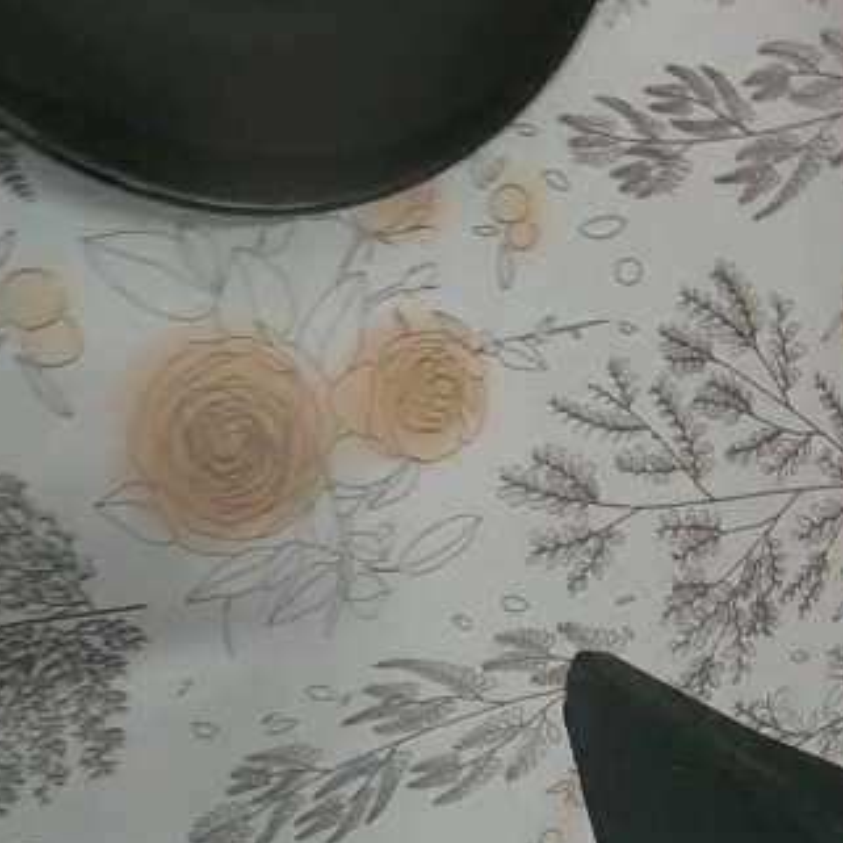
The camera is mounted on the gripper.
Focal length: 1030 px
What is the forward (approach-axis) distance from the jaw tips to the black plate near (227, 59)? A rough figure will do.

The black plate near (227, 59): 9 centimetres.

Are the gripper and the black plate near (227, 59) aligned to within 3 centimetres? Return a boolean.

false

